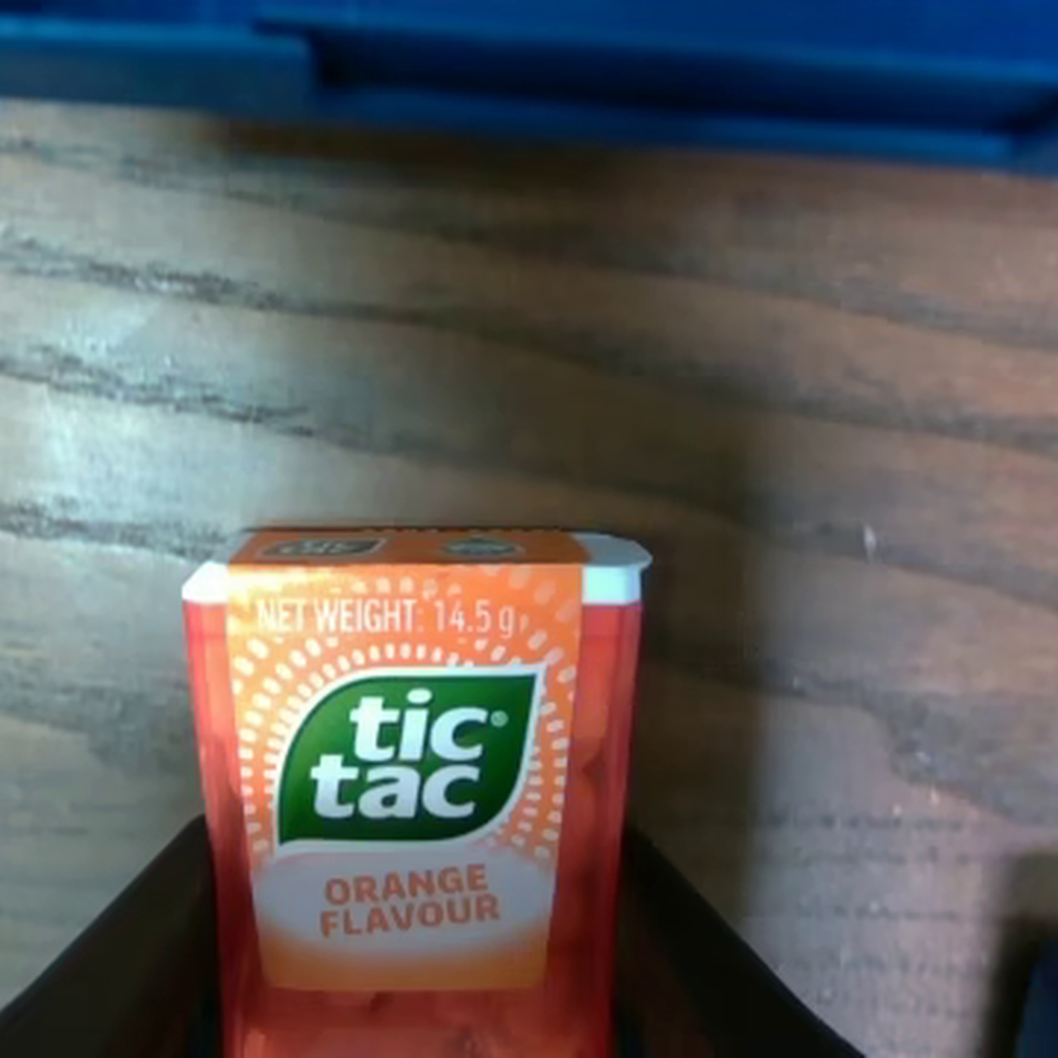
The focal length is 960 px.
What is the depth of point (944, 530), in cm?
9.3
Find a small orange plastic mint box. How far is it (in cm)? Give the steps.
Pixel: (412, 656)
Endpoints: (207, 793), (624, 793)
Size in pixels = 624 - 207 = 417 px
Physical size ~ 3.4 cm
Depth = focal length * physical size / size in pixels = 960 * 3.4 / 417 = 7.8 cm
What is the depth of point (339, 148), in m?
0.088
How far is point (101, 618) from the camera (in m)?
0.095
